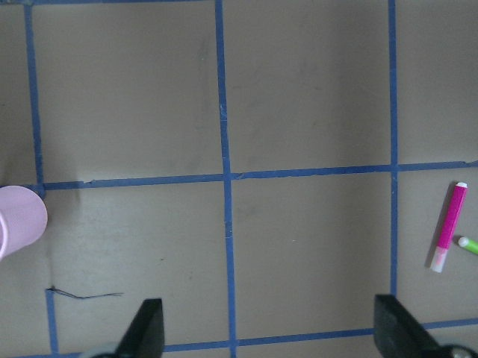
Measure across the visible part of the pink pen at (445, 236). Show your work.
Physical span ~ 12.9 cm
Opposite edges: (435, 270), (462, 183)
Apparent span = sqrt((462 - 435)**2 + (270 - 183)**2) = 91 px
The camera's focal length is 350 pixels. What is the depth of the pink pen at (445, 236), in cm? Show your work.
Distance = focal length * physical span / apparent span = 350 * 12.9 / 91 = 49.6 cm
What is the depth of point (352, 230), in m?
0.485
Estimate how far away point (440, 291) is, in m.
0.503
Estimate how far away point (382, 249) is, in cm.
49.1
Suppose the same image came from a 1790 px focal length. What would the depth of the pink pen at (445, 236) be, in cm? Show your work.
Distance = focal length * physical span / apparent span = 1790 * 12.9 / 91 = 253.7 cm
